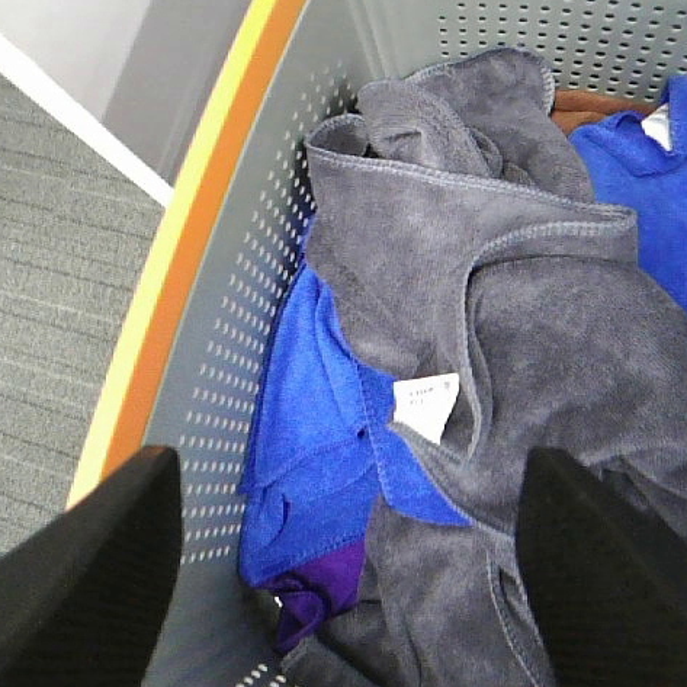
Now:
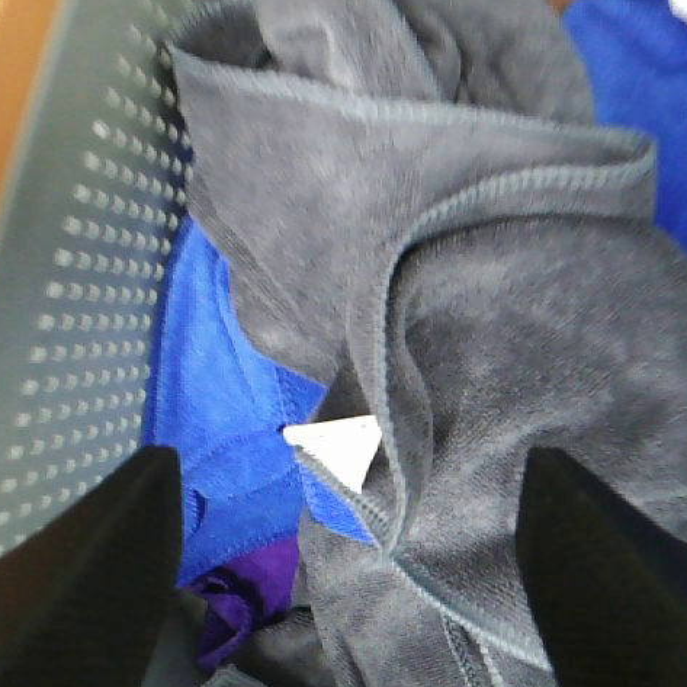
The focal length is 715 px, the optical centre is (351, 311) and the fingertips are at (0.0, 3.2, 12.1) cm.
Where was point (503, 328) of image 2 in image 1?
[536, 335]
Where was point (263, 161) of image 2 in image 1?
[373, 216]
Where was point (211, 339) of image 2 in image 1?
[307, 364]
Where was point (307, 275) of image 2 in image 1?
[400, 292]
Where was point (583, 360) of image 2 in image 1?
[593, 357]
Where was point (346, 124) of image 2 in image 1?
[432, 189]
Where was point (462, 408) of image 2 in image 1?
[508, 390]
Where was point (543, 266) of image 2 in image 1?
[563, 291]
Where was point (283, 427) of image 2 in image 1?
[364, 429]
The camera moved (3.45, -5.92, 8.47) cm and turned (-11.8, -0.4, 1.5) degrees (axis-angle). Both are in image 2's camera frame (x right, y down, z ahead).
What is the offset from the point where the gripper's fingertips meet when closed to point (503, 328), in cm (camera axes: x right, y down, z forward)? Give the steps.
Same point in image 1: (536, 335)
Lens distortion: small
Without the rotation = (536, 335) rotated by (11.8, 0.4, -1.5) degrees = (543, 181)
Disparity in y = 181 - 328 = -147 px
Pixels from centre = 181 - 311 = -130 px
Depth = (focal length × move down - pixels from centre × move ahead) / disparity = (715 × (-5.92) - (-130) × 8.47) / (-147) = (-4232.8 - (-1101.1)) / (-147) = -3131.7 / (-147) = 21.3 cm
Right of the camera = (x - centre x) × depth / focal length = (503 - 351) × 21.3 / 715 = 4.5 cm
Down from the camera = (y - centre y) × depth / focal length = (328 - 311) × 21.3 / 715 = 0.5 cm
From the fingertips = (right, down, depth) - fingertips = (4.5, 0.5, 21.3) - (0.0, 3.2, 12.1) = (4.5, -2.7, 9.2) cm
Between the fingers? no
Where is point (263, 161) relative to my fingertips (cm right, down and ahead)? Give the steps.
Same point in image 1: (373, 216)
Lens distortion: small
Without the rotation = (373, 216) rotated by (11.8, 0.4, -1.5) degrees = (375, 59)
Disparity in x = 375 - 263 = 112 px
Pixels from centre = 375 - 351 = 24 px
Depth = (focal length × move right - pixels from centre × move ahead) / disparity = (715 × 3.45 - 24 × 8.47) / 112 = (2466.75 - 203.28) / 112 = 2263.47 / 112 = 20.2 cm
Right of the camera = (x - centre x) × depth / focal length = (263 - 351) × 20.2 / 715 = -2.5 cm
Down from the camera = (y - centre y) × depth / focal length = (161 - 311) × 20.2 / 715 = -4.2 cm
From the fingertips = (right, down, depth) - fingertips = (-2.5, -4.2, 20.2) - (0.0, 3.2, 12.1) = (-2.5, -7.4, 8.1) cm
Between the fingers? no
